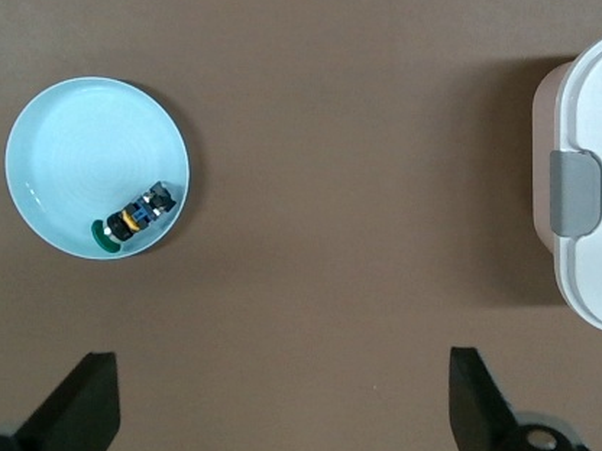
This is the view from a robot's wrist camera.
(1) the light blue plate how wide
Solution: About 18.4 cm.
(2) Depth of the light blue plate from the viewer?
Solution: Roughly 56.9 cm from the viewpoint.
